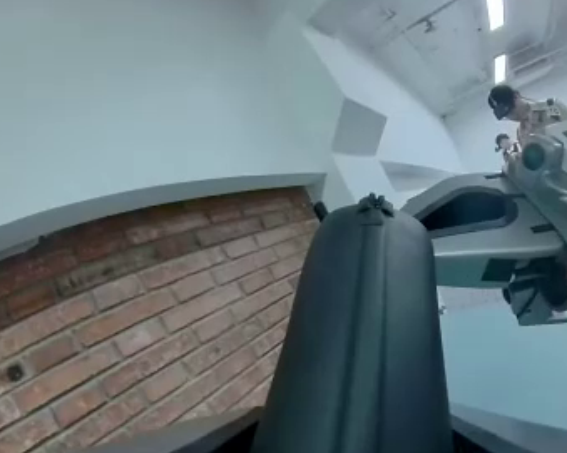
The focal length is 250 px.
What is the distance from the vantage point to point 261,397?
615 mm

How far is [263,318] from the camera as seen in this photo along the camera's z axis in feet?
2.420

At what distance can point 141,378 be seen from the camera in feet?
1.613

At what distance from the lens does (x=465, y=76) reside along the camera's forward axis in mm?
2711

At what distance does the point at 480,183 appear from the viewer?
0.148 m

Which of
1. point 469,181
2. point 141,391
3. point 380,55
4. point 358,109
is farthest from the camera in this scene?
point 380,55

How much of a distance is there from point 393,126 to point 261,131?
122.4 centimetres

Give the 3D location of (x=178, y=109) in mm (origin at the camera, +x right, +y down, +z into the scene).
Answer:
(-305, -337, 723)

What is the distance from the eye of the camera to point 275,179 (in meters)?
0.890

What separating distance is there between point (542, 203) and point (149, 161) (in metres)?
0.705

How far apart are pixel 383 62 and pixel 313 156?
6.744 ft

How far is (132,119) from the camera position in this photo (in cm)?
62.8

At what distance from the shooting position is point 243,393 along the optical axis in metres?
0.594

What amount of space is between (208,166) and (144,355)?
19.41 inches

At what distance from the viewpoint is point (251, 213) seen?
89.5 centimetres

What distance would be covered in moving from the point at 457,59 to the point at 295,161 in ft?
9.794

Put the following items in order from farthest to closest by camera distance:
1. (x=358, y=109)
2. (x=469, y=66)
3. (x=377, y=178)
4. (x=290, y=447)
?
(x=469, y=66) > (x=377, y=178) > (x=358, y=109) > (x=290, y=447)

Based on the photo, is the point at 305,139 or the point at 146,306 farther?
the point at 305,139

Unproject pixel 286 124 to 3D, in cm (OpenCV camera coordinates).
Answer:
(0.4, -40.8, 102.3)

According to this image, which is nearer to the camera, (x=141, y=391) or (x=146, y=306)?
(x=141, y=391)

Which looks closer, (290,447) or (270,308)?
(290,447)

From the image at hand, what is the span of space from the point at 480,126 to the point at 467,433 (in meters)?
4.344

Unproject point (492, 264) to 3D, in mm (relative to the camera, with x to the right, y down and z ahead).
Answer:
(114, 17, 108)
